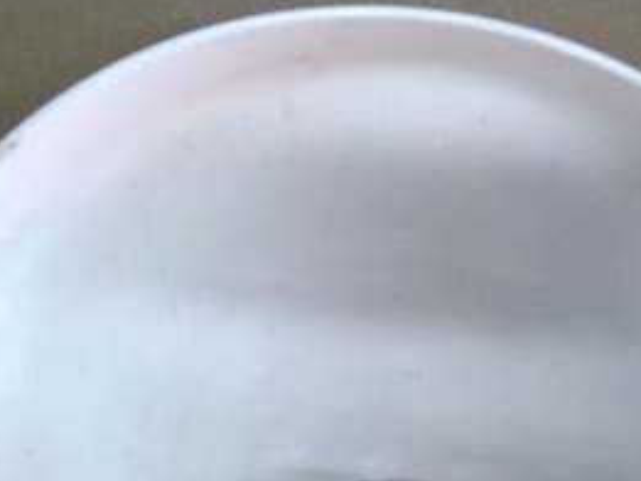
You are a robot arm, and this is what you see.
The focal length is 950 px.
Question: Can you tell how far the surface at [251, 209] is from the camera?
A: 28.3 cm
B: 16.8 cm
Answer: B

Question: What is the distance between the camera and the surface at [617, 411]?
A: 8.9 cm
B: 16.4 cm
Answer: B

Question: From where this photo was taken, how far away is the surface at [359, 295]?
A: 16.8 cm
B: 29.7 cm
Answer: A

